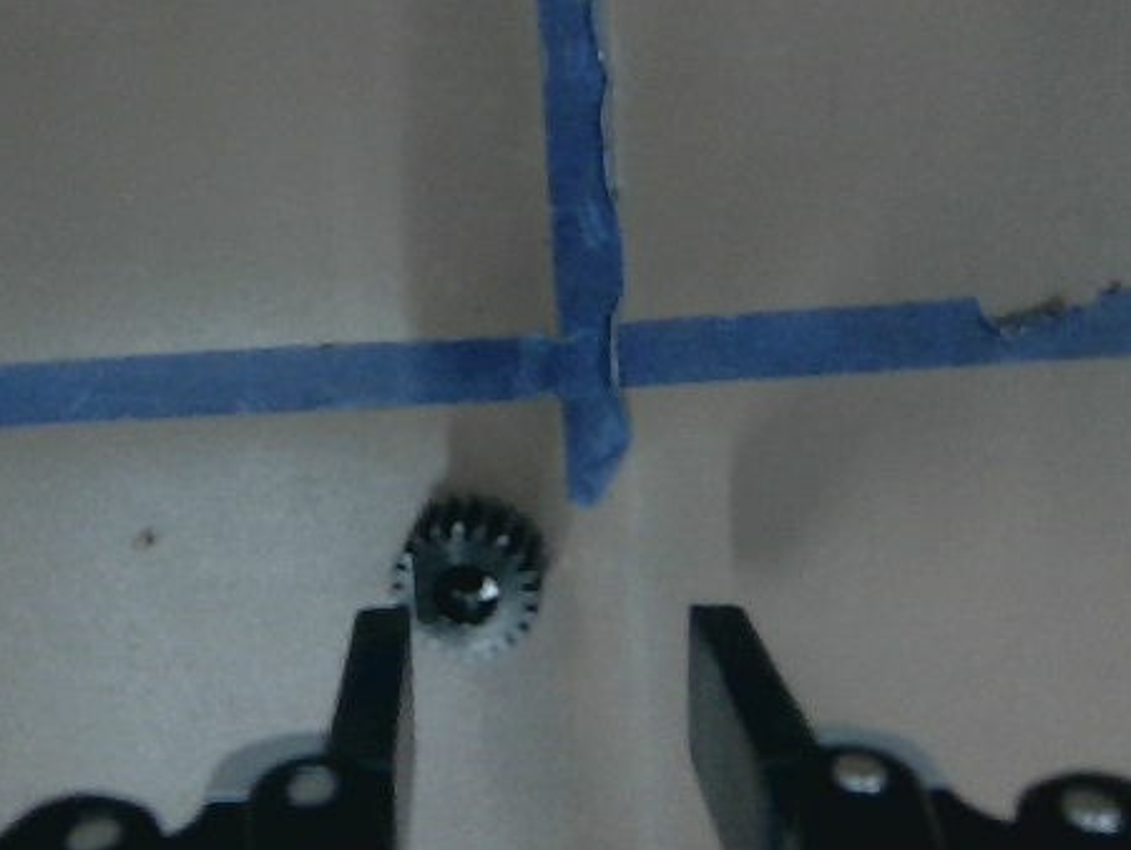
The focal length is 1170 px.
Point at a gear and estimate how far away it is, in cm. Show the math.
Position in the image: (471, 564)
Edges: (439, 643), (507, 508)
Size in the image = √((507 - 439)² + (643 - 508)²) = 151 px
Real size ≈ 2.4 cm
Distance = focal length · real size / size in the image = 1170 · 2.4 / 151 = 18.6 cm
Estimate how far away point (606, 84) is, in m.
0.164
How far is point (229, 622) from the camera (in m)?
0.184
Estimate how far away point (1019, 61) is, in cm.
15.9
